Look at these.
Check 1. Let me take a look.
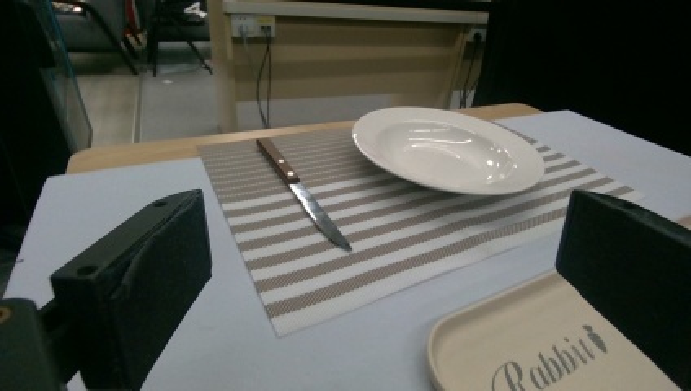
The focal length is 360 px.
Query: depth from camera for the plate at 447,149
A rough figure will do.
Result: about 18 inches
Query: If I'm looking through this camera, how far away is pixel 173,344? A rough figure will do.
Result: about 8 inches
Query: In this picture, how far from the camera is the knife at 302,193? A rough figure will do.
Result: about 14 inches
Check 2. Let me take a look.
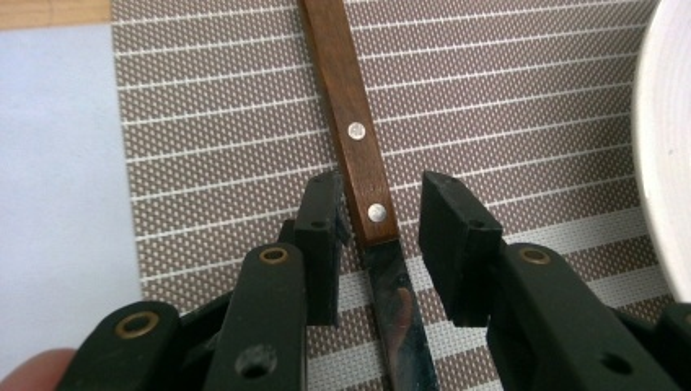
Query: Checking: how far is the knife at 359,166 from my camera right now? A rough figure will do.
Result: about 4 inches
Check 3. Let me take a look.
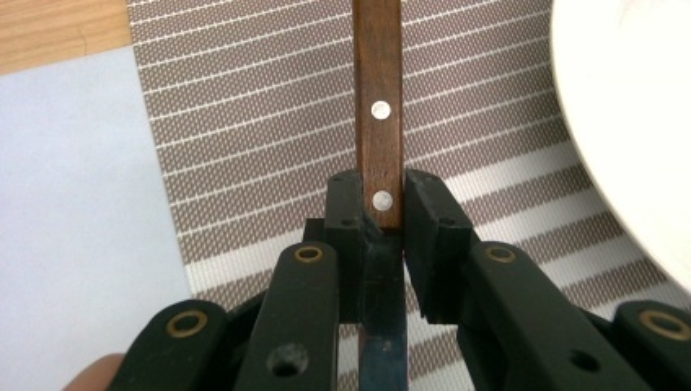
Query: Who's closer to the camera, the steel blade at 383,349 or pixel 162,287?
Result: the steel blade at 383,349
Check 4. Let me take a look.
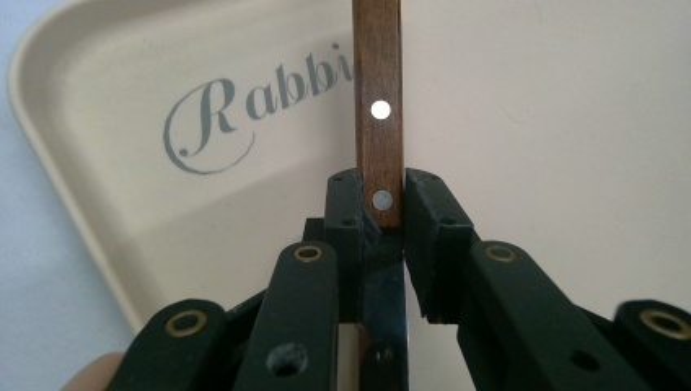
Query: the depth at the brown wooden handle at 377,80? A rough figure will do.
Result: about 4 inches
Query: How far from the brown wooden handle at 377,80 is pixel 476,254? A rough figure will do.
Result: about 2 inches
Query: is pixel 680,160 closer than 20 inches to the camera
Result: yes
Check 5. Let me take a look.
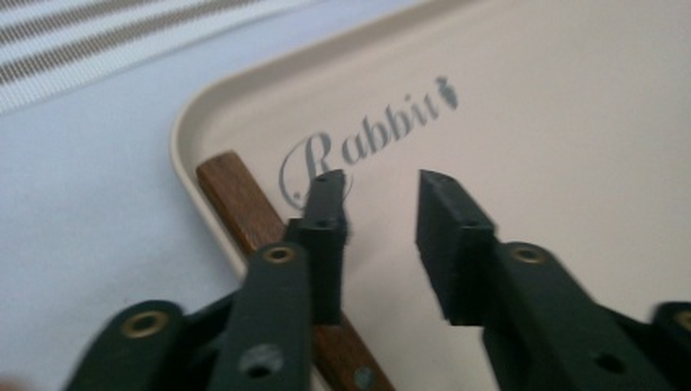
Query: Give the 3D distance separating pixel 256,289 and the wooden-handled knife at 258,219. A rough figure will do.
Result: about 2 inches
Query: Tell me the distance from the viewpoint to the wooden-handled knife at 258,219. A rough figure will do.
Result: about 5 inches
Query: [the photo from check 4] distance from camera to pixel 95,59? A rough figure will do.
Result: about 5 inches
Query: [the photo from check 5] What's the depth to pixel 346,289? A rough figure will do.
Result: about 5 inches
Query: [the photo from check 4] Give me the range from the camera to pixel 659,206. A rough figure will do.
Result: about 7 inches
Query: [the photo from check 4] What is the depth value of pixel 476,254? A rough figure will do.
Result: about 3 inches
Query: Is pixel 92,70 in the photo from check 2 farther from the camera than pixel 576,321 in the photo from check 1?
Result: no
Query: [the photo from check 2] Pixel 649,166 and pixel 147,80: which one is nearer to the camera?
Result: pixel 649,166
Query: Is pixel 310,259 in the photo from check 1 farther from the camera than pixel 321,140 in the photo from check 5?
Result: yes
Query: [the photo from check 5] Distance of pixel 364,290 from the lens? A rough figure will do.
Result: about 5 inches
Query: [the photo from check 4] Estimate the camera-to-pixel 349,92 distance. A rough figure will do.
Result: about 5 inches
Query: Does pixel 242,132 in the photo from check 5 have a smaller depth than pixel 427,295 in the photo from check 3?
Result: no
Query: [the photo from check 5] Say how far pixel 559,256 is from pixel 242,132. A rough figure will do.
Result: about 5 inches
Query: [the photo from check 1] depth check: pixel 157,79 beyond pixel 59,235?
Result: yes
